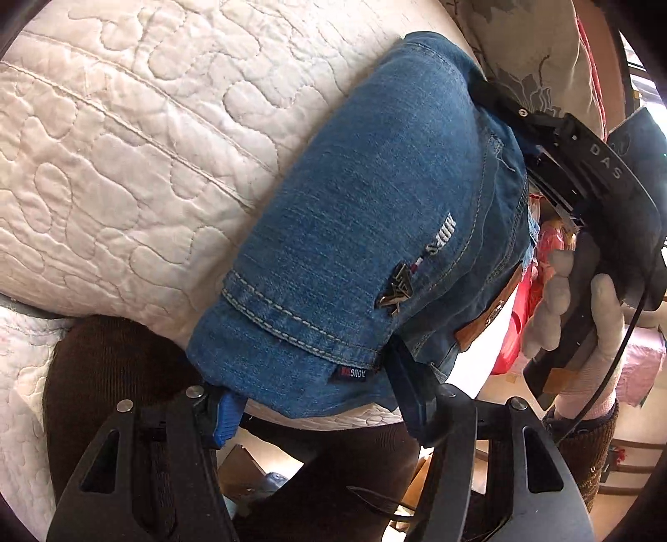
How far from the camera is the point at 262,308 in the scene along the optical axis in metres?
0.080

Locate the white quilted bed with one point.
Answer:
(124,166)

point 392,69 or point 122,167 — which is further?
point 392,69

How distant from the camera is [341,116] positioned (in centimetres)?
8.7

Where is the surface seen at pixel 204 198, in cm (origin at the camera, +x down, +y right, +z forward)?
(-2.8, -4.4, 8.6)

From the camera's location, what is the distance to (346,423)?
0.216m

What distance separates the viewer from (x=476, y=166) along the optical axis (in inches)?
4.00

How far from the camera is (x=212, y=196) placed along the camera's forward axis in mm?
87

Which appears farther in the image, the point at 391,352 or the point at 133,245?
the point at 391,352

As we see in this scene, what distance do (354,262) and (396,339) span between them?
0.157ft

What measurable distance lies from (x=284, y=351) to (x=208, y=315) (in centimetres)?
3.0

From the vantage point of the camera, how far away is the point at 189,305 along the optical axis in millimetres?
104

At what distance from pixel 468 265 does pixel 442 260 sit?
0.084 feet

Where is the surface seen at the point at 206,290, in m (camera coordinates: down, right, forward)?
(0.008, -0.050, 0.104)

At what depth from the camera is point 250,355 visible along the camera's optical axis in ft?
0.265

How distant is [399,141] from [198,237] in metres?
0.084

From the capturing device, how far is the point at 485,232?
0.395ft
